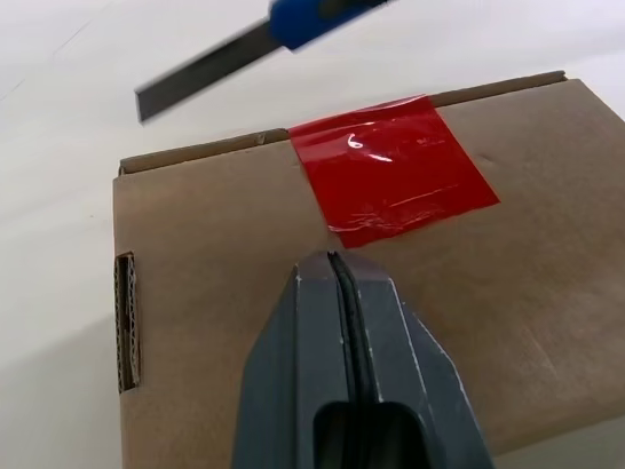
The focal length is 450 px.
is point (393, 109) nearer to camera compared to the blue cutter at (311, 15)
nope
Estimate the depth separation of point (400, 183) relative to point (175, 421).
37 mm
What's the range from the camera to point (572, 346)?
95 mm
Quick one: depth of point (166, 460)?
81 mm
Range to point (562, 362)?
94 mm
